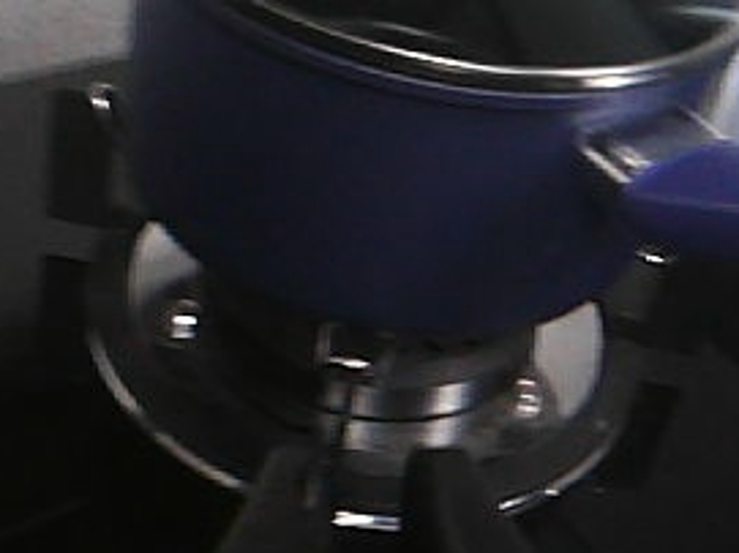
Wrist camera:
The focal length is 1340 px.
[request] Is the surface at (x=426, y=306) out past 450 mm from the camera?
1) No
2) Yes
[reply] 1)
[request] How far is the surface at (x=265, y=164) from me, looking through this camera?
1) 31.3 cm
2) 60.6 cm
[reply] 1)
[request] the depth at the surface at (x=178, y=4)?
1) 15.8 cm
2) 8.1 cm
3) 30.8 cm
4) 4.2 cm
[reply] 3)
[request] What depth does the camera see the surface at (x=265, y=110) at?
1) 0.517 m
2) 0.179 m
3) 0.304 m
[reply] 3)
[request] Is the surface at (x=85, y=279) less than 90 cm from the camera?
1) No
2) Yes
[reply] 2)
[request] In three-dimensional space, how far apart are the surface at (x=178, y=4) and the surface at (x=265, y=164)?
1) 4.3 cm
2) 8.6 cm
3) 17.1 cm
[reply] 1)
